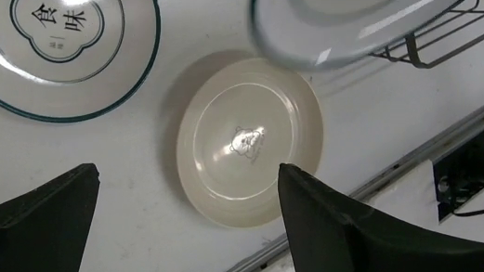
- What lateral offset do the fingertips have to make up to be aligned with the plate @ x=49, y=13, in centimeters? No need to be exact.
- left by 12 centimeters
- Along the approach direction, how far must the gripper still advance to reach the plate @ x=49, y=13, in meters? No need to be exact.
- 0.20 meters
